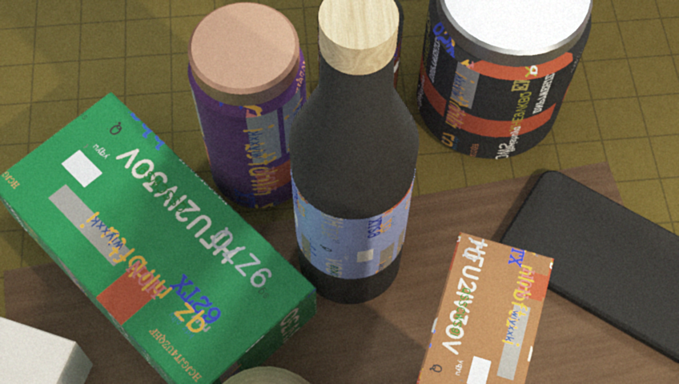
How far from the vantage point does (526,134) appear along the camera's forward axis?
1.872ft

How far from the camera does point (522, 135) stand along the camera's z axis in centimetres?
56.9

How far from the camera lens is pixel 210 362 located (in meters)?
0.50

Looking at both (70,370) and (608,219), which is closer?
(70,370)

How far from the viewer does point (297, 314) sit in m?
0.52

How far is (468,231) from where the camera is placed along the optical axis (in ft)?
1.88

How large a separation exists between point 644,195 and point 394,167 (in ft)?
0.75

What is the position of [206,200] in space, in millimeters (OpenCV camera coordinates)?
(-74, 5, 537)

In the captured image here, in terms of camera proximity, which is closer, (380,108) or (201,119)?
(380,108)

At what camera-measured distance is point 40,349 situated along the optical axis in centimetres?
49.7

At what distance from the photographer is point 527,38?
19.68 inches

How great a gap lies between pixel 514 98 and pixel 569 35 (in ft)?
0.15

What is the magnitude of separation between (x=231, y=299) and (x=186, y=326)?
0.087ft

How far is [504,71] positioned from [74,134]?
24.6 centimetres

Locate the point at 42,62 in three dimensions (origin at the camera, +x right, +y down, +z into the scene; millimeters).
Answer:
(-193, -84, 627)

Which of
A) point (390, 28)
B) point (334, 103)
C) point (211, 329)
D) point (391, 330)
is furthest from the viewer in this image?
point (391, 330)

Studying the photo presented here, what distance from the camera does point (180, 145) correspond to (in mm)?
600
